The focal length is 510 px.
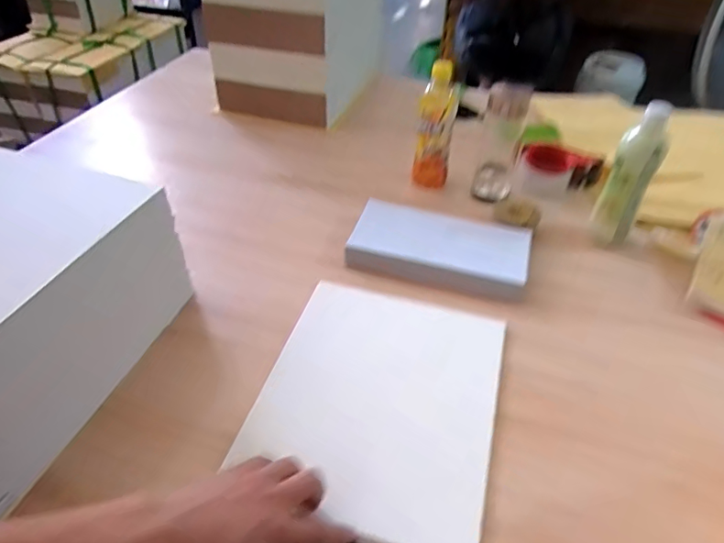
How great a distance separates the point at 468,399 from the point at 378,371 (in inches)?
4.60

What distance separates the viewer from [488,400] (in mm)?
626

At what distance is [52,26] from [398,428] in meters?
2.33

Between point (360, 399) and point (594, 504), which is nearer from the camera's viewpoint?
point (594, 504)

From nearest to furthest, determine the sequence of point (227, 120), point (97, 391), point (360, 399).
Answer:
point (97, 391) → point (360, 399) → point (227, 120)

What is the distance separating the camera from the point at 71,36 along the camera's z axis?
2234mm

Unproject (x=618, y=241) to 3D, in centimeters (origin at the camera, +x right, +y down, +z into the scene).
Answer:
(39.4, -4.6, 78.6)

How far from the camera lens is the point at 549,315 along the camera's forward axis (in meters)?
0.68

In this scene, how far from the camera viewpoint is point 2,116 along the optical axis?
206.0cm

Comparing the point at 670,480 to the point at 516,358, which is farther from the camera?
the point at 516,358

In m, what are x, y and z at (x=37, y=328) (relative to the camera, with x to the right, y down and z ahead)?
(-0.293, 0.052, 0.461)

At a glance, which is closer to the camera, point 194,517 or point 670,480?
point 194,517

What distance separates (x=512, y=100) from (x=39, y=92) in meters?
1.91

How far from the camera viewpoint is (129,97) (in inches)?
51.73

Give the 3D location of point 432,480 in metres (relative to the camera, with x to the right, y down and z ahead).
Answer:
(0.082, 0.244, 0.599)

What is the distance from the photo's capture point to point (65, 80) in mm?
1958

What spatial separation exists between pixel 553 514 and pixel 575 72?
239.9 centimetres

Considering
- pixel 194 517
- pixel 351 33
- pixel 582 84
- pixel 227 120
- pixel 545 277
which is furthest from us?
pixel 582 84

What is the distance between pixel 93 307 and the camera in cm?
50.6

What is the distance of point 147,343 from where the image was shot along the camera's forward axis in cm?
62.4

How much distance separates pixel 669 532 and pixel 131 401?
0.58 m

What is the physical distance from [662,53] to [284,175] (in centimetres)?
186.1

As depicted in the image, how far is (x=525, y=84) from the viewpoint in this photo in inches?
81.89
